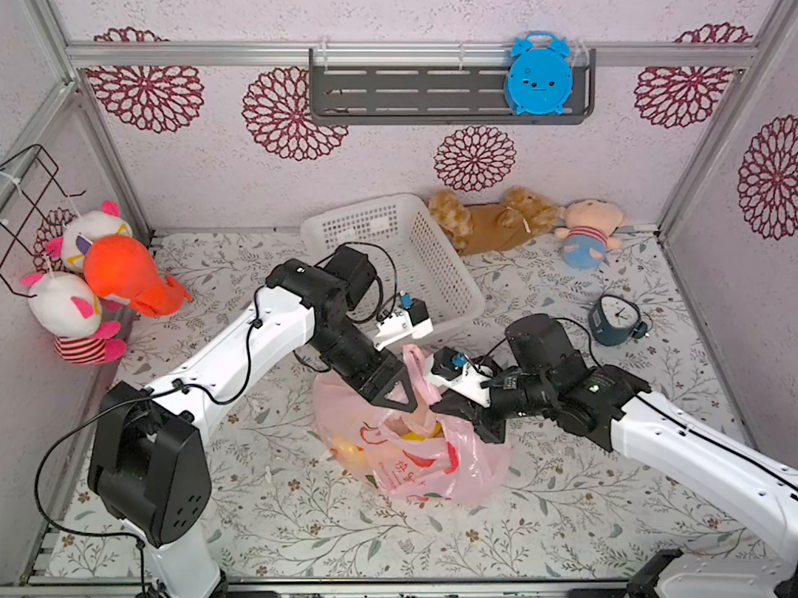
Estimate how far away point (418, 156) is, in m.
1.142
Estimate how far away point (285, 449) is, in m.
0.917
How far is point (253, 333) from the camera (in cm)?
54.0
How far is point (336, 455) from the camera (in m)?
0.899
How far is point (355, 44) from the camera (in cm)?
93.1
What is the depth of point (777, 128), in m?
0.944
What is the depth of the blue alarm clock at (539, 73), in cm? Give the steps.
Physical size ≈ 10.9 cm
Edges: (506, 73), (572, 73)
Size in the image = 572 − 506 = 66 px
Focal length ≈ 550 px
Distance = focal length × physical size ÷ size in the image = 550 × 10.9 ÷ 66 = 90.8 cm
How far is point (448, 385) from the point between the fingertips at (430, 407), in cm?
11.0
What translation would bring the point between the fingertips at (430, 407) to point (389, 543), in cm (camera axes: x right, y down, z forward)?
-5.7, 21.4, 4.5
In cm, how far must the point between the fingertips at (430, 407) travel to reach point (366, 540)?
23.8
